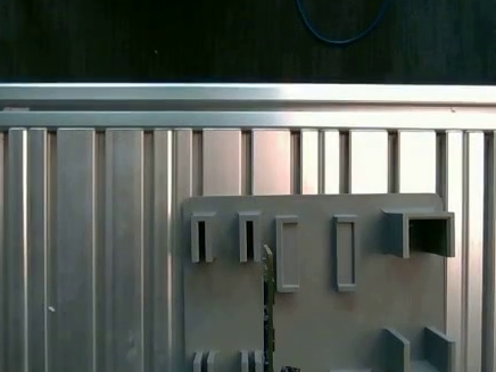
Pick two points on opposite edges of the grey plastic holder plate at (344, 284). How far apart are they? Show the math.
Actual size ≈ 20.8 cm
Opposite edges: (184, 316), (444, 316)
Size in pixels = 444 − 184 = 260 px
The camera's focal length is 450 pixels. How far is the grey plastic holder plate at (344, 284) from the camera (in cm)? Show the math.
Depth = focal length × actual size ÷ size in pixels = 450 × 20.8 ÷ 260 = 36.0 cm
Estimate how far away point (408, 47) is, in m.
1.14
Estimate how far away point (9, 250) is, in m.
0.36
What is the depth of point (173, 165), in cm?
36.4
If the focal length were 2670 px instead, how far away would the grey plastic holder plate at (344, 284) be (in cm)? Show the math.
Depth = focal length × actual size ÷ size in pixels = 2670 × 20.8 ÷ 260 = 213.6 cm
